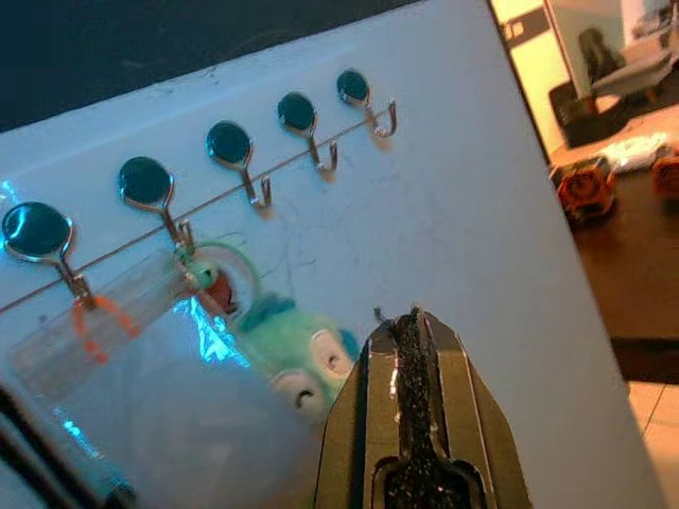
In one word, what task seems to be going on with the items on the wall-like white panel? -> Hanging
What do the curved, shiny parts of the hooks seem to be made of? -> Metal
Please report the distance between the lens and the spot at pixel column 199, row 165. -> Estimated at 208 mm.
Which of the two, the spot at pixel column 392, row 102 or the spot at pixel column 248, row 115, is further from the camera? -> The spot at pixel column 392, row 102 is farther.
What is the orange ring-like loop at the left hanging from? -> The leftmost hook
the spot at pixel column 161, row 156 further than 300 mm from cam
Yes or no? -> no
